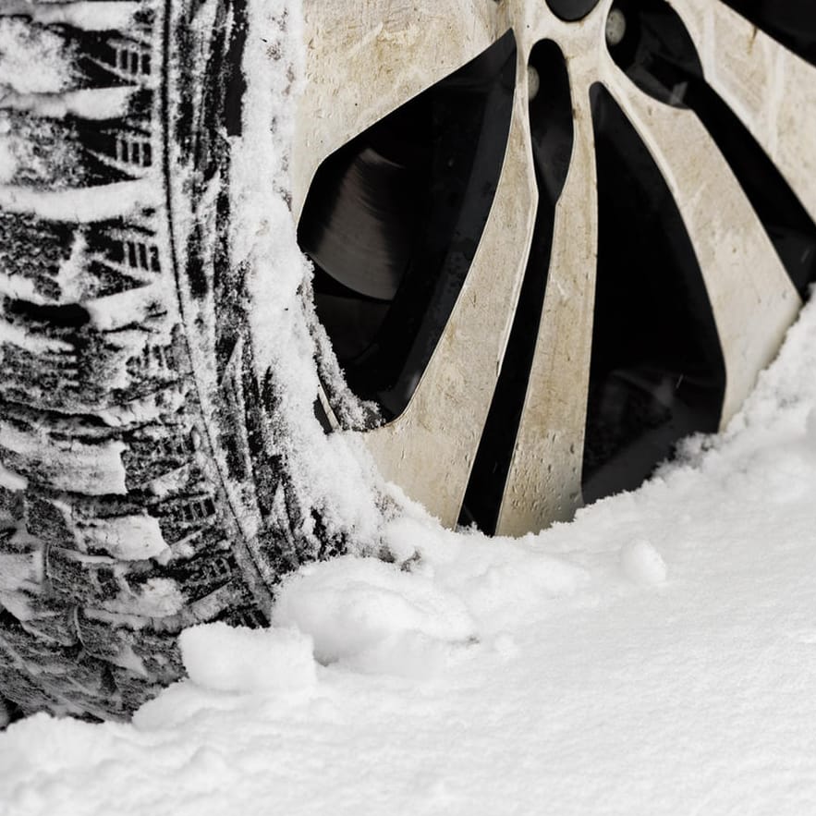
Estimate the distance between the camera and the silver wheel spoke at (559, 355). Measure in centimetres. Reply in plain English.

It's 87.7 cm away.

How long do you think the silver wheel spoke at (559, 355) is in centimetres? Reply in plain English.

around 17.0 cm

